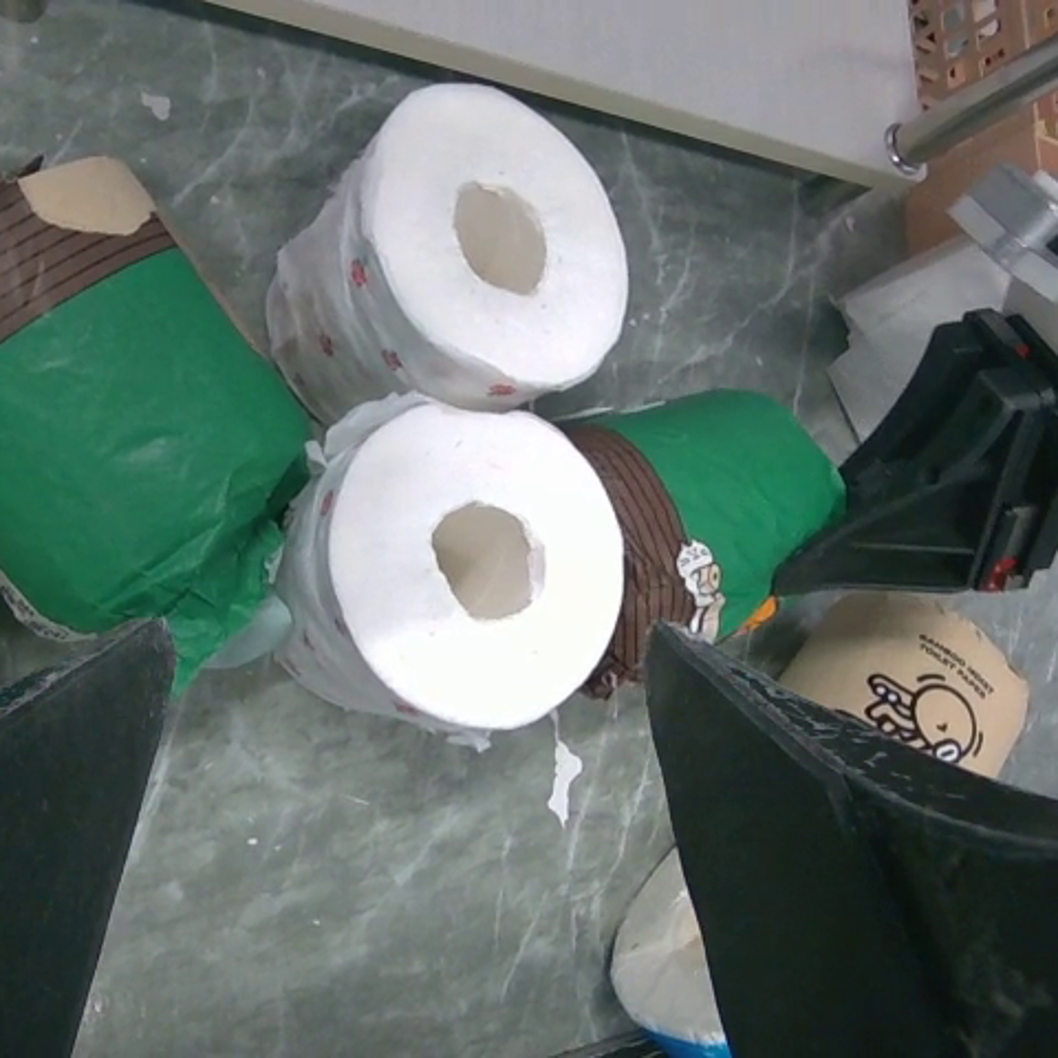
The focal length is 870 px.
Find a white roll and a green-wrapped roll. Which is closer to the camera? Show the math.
White roll: pixel (457, 274), depth ≈ 29.2 cm
Green-wrapped roll: pixel (717, 479), depth ≈ 34.9 cm
Compare the depths: 29.2 < 34.9
Answer: white roll
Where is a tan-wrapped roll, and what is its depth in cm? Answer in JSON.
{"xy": [898, 662], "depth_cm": 41.0}
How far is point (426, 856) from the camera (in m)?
0.383
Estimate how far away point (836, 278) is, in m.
0.551
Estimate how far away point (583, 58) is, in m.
0.398
